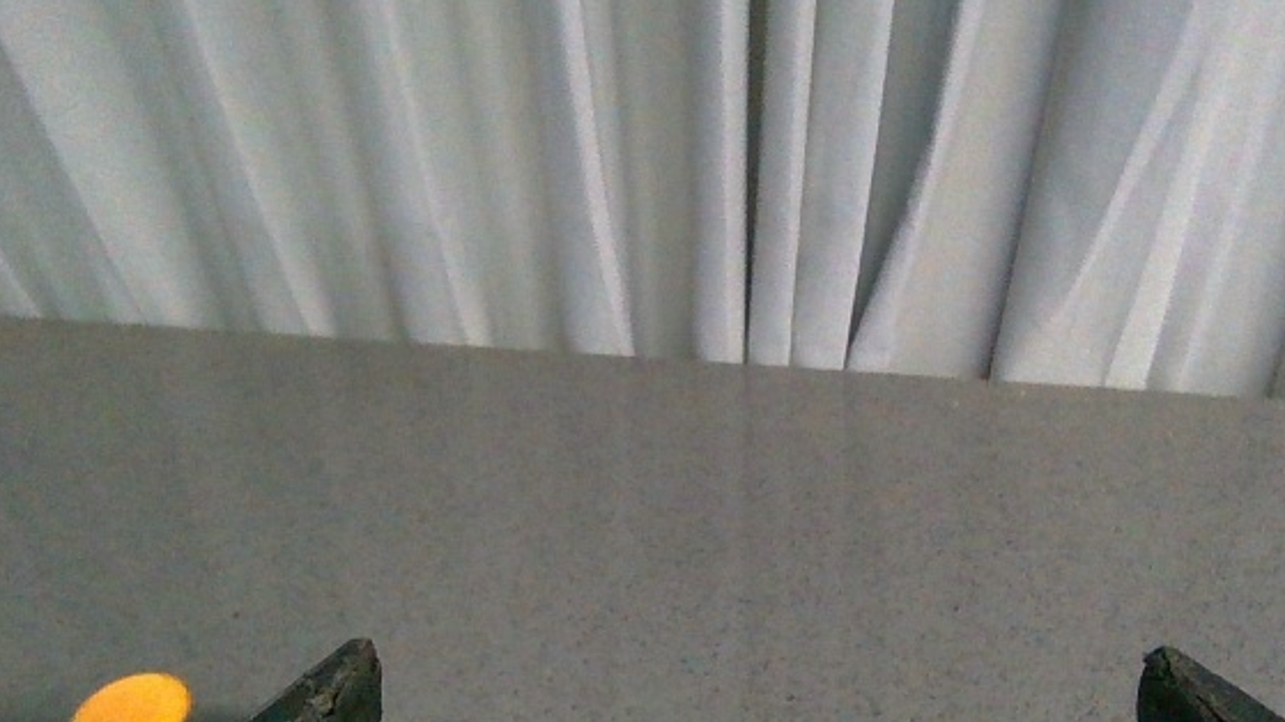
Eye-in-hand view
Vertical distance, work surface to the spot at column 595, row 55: 217 millimetres
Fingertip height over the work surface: 234 millimetres
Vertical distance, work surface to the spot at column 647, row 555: 0 millimetres
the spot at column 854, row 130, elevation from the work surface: 178 millimetres
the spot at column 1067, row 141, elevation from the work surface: 173 millimetres
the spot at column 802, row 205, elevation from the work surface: 127 millimetres
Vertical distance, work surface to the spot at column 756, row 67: 210 millimetres
